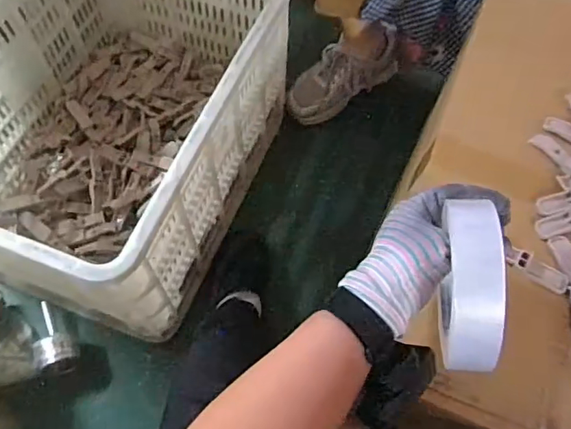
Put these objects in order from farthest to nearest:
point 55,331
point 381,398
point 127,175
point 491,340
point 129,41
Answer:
1. point 129,41
2. point 127,175
3. point 55,331
4. point 381,398
5. point 491,340

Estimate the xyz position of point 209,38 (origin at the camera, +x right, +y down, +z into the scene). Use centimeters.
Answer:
(-13.9, -32.3, 95.0)

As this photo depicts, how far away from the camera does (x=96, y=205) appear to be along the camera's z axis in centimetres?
84.9

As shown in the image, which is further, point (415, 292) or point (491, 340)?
point (415, 292)

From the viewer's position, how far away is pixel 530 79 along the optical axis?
23.21 inches

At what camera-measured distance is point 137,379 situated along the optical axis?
784 mm

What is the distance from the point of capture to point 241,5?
86.3cm

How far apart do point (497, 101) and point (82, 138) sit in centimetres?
67.2

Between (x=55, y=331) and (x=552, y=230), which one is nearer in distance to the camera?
(x=552, y=230)

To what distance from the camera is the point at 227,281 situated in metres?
0.86

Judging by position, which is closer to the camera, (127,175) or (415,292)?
(415,292)

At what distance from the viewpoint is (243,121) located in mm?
800

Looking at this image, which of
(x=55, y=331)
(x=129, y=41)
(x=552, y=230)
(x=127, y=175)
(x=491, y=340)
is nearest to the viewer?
(x=491, y=340)

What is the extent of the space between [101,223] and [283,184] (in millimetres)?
339

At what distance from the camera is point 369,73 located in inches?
39.26

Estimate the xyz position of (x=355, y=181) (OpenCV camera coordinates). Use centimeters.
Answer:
(13.3, -6.2, 96.2)

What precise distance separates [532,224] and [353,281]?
24.6 centimetres

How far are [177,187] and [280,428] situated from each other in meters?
0.34

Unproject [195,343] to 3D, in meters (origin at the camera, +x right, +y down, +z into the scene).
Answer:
(-0.143, 0.204, 0.820)

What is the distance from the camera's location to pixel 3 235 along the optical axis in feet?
1.80

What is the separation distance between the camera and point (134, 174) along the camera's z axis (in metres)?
0.86

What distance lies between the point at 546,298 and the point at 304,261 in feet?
1.56

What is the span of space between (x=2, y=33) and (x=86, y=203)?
0.887 ft
